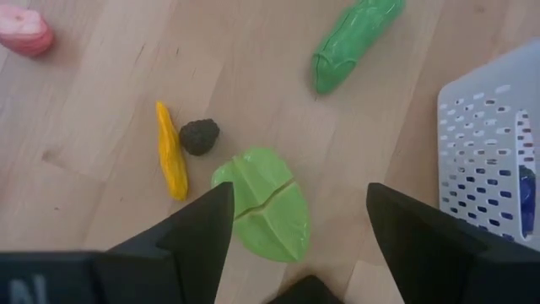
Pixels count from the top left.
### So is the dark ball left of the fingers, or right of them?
Left, judging by the image.

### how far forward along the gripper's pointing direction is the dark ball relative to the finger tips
The dark ball: 0.075 metres.

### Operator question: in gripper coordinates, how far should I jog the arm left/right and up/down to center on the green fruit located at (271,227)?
Shift 0.009 metres left and 0.041 metres down.

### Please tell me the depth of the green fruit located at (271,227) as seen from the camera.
Looks like 0.158 metres.

